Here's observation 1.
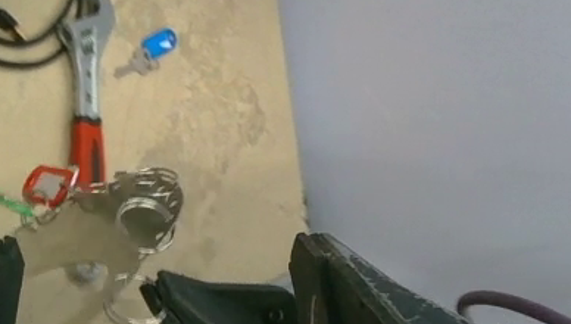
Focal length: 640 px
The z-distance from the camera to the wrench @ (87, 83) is 52 cm.
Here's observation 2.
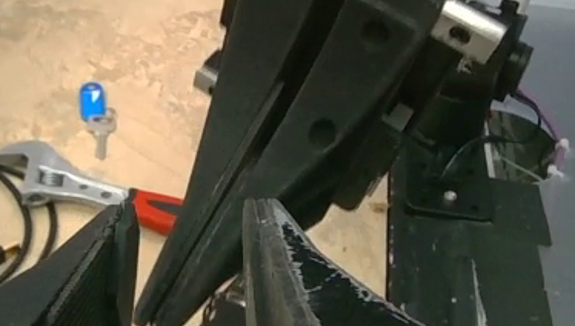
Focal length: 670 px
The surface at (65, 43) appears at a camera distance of 67 cm.
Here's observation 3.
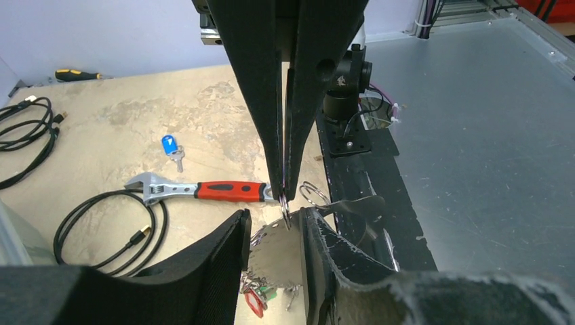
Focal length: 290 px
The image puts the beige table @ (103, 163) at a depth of 53 cm.
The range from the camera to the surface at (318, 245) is 10 cm.
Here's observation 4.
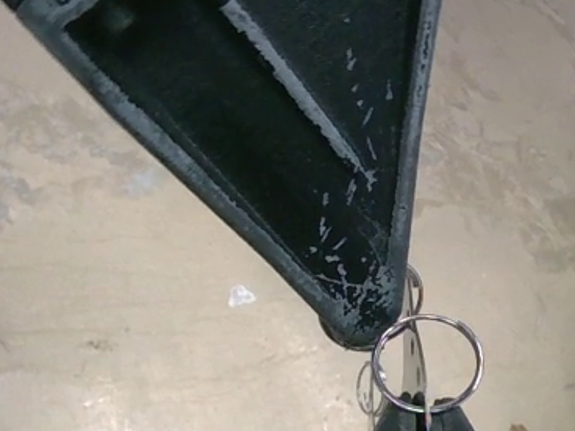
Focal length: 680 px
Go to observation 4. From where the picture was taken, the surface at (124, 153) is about 51 cm away.
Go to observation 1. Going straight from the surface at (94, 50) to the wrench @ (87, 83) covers 3 cm.
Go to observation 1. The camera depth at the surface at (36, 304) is 47 cm.
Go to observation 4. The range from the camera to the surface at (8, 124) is 51 cm.
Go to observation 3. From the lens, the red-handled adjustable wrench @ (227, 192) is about 45 cm away.
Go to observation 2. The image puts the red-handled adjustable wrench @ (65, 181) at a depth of 52 cm.
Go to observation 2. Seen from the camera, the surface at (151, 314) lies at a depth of 20 cm.
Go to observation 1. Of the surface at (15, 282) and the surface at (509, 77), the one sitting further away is the surface at (509, 77).
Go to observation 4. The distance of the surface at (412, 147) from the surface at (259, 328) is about 33 cm.
